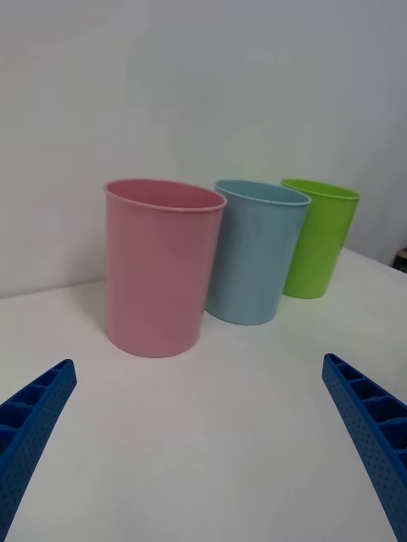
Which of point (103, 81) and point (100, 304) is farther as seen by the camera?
point (100, 304)

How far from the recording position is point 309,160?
31.73 inches

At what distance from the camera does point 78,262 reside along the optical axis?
569 millimetres

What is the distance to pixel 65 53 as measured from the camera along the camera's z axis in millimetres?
431

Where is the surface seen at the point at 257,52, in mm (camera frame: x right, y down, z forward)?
(99, -396, 594)

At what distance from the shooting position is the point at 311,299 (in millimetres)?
670

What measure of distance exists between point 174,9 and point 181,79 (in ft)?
0.293

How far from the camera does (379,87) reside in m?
0.851

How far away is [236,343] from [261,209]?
0.203 metres

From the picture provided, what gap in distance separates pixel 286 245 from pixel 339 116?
0.499 m

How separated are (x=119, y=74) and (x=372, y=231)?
0.997 m

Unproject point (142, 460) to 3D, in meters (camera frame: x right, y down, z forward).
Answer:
(-0.057, 0.180, 0.317)

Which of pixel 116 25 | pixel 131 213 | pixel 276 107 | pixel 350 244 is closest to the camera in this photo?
pixel 131 213

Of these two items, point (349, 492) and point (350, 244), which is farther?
point (350, 244)

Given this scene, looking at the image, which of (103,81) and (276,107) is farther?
(276,107)

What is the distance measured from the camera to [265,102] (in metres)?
0.650

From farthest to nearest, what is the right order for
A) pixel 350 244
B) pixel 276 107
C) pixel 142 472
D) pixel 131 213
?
pixel 350 244
pixel 276 107
pixel 131 213
pixel 142 472

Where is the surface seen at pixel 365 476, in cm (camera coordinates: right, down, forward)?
(17.1, 21.4, 34.7)

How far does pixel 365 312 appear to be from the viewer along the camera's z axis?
64.9cm

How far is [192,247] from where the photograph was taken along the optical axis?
395 mm

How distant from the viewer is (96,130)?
494 mm

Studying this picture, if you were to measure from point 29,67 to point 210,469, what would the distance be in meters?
0.512

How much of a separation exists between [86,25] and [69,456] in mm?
511
